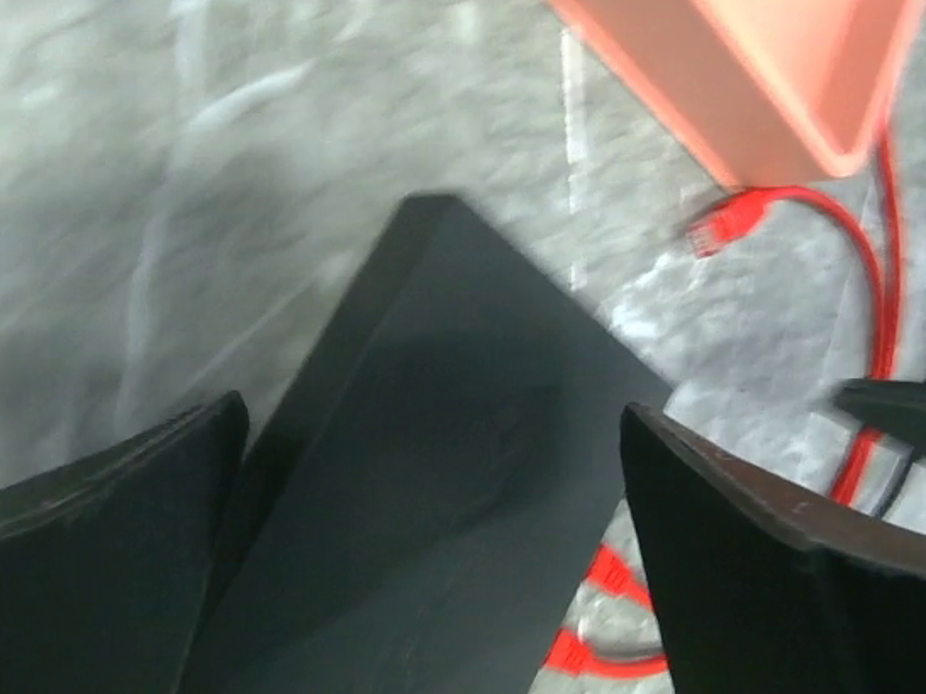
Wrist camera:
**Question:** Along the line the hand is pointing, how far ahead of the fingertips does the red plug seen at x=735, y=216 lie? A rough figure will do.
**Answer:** 10 cm

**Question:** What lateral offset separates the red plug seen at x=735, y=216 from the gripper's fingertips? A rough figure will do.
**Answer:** 10 cm right

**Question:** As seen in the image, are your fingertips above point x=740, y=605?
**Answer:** yes

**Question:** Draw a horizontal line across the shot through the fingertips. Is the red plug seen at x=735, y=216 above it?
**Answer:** yes

